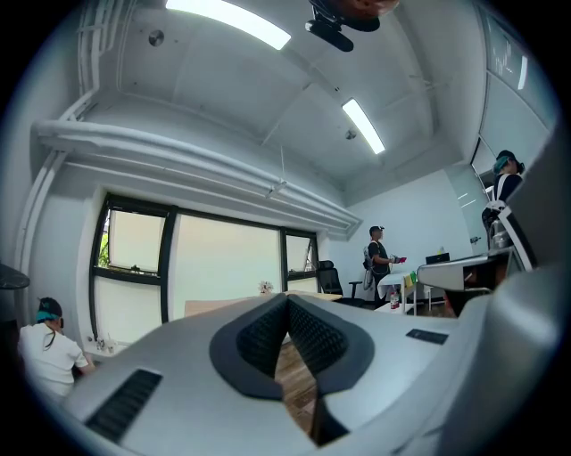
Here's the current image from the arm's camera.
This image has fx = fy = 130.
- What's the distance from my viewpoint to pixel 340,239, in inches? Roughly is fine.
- I'd say 121 inches.
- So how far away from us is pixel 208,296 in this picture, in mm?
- The depth is 1395 millimetres.
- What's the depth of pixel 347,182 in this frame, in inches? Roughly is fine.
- That's 140 inches.
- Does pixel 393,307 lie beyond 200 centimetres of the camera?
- no
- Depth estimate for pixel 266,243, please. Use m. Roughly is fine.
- 2.13 metres or so.
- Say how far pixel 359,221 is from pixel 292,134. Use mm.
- Just about 2420 millimetres.
